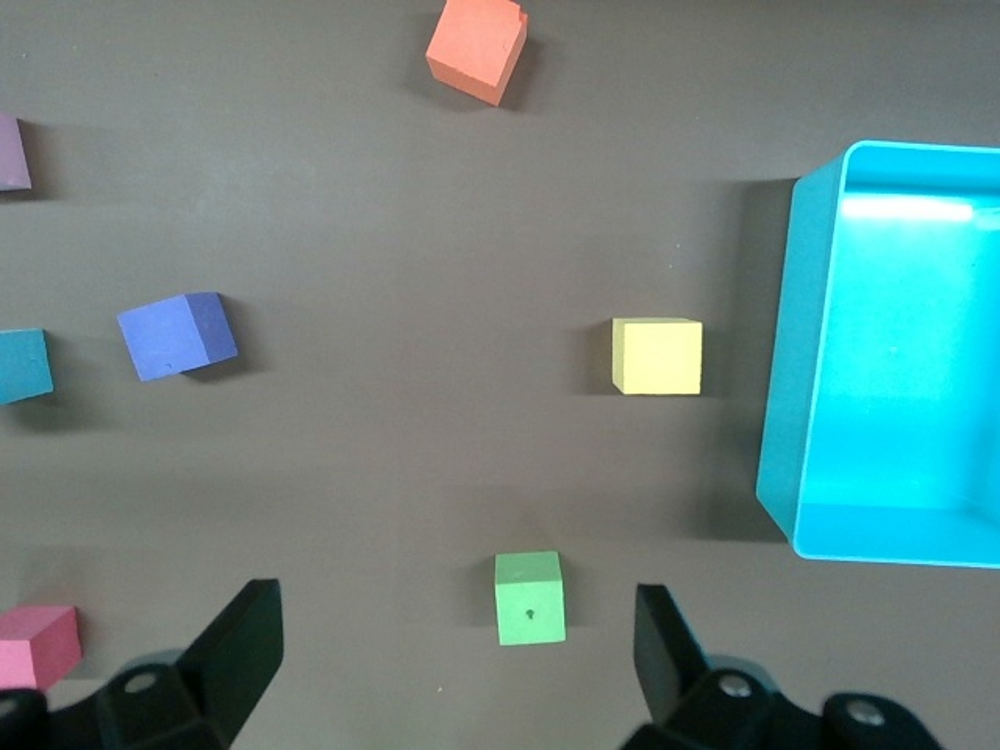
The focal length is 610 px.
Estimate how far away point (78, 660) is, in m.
0.606
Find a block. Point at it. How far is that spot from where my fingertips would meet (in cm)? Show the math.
Where the fingertips would meet: at (464, 597), depth ≈ 16.4 cm
Block: at (480, 35), depth ≈ 46.3 cm
Forward = object depth − fingertip depth = 46.3 − 16.4 = 29.9 cm
Right of the fingertips ≈ -0.7 cm
Down from the fingertips ≈ -32.4 cm
Total distance = √(forward² + right² + down²) = √(29.9² + (-0.7)² + (-32.4)²) = 44.1 cm
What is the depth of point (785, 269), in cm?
54.4
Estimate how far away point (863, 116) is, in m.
0.526
